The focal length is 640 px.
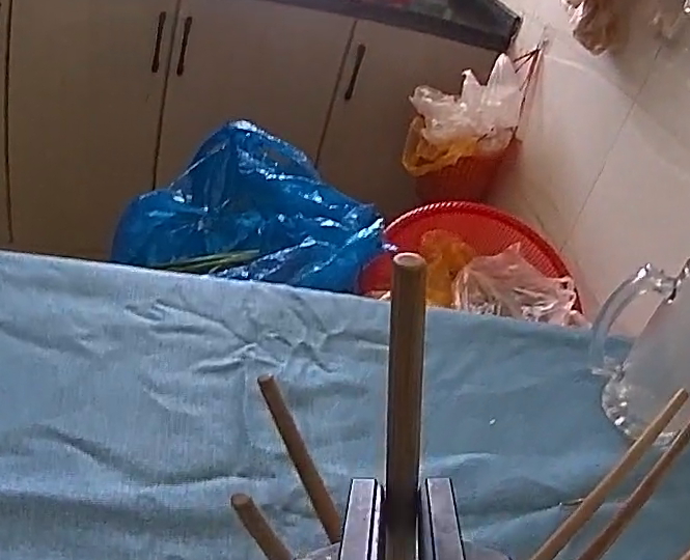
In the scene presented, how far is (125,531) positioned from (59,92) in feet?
3.931

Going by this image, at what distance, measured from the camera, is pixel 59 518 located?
1.045ft

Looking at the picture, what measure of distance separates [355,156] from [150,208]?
0.776 metres

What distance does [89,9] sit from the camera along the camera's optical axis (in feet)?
3.824

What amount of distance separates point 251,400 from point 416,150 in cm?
87.2

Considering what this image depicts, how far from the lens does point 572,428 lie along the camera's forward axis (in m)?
0.487

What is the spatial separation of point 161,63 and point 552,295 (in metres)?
0.920

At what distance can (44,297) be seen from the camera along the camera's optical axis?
45.2 cm

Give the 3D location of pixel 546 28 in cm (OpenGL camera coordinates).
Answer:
(39.1, 51.2, -116.5)

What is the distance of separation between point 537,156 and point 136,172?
87.9cm

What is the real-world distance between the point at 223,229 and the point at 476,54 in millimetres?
792

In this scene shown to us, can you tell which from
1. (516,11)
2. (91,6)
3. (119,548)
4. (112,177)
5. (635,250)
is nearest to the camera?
(119,548)

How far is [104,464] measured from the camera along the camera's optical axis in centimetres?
35.6

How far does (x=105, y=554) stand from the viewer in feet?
1.019

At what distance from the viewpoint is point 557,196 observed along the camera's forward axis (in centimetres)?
107.0

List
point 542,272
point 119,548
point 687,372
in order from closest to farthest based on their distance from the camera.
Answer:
point 119,548 < point 687,372 < point 542,272

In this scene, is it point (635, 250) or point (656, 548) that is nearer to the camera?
point (656, 548)

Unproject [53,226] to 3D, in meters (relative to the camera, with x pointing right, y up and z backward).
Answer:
(-0.721, 0.141, -1.460)

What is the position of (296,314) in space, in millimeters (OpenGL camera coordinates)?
(-39, -28, -511)

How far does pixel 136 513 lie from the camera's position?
0.335m

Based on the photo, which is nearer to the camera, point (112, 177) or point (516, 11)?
point (516, 11)

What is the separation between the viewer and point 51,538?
0.307 m

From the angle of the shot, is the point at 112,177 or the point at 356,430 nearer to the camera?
the point at 356,430
